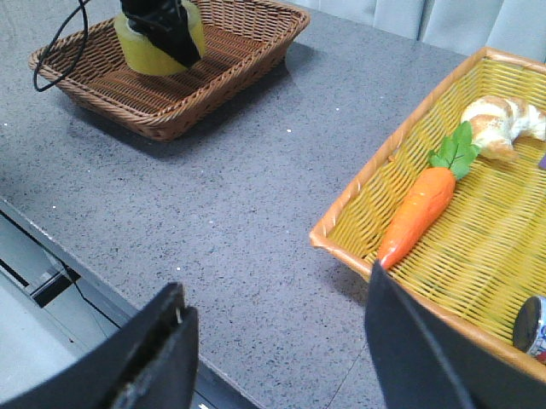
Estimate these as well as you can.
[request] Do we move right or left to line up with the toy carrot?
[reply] right
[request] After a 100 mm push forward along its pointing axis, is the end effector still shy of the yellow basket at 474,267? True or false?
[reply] True.
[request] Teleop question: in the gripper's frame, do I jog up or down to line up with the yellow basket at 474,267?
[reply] down
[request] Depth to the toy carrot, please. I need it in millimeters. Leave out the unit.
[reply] 408
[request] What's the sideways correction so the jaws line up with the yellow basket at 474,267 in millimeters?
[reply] right by 183
